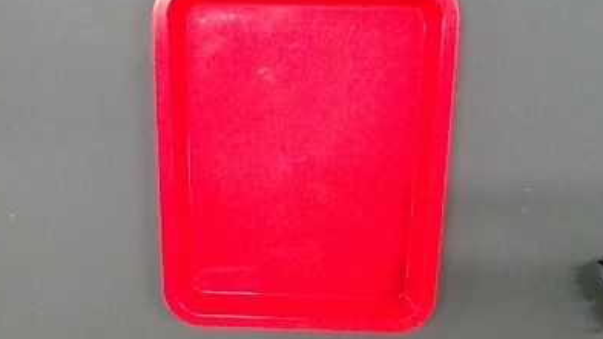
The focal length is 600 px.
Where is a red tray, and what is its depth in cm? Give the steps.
Pixel: (306, 151)
Opposite edges: (157, 153), (450, 153)
Size in pixels = 450 - 157 = 293 px
Physical size ~ 26.9 cm
Distance from the camera = focal length * physical size / size in pixels = 600 * 26.9 / 293 = 55.1 cm
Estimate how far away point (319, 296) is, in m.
0.604
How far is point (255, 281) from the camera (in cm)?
60.3
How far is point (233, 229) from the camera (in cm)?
59.1
